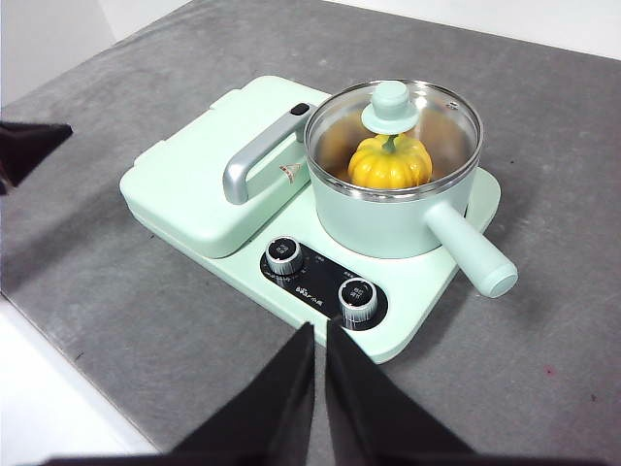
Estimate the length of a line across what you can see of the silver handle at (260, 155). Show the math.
Actual size ≈ 13.3 cm
Opposite edges: (224, 194), (310, 103)
Size in pixels = √((310 - 224)² + (194 - 103)²) = 125 px
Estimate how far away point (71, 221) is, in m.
0.57
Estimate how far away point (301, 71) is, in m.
0.75
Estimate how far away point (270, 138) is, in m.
0.44
